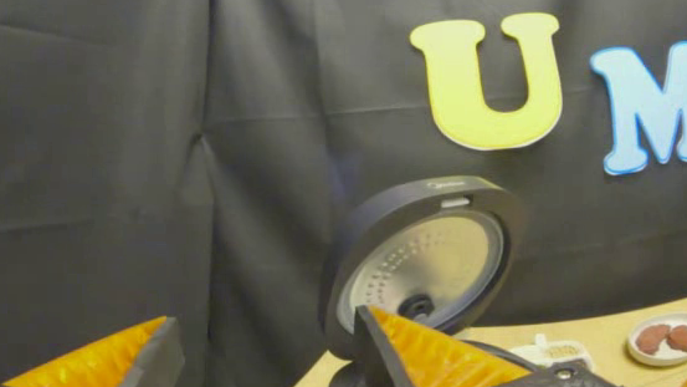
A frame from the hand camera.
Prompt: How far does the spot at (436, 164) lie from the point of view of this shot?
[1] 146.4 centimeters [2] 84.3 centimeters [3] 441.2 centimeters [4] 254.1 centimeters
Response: 2

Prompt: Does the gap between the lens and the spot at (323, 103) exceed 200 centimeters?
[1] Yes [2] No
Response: 2

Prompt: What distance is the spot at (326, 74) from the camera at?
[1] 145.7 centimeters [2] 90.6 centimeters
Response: 2

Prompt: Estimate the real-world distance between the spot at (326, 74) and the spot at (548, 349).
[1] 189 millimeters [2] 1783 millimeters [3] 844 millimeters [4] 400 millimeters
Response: 3

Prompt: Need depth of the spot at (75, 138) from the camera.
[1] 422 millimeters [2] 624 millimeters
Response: 2

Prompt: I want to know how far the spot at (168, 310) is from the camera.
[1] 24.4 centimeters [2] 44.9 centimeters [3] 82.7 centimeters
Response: 3

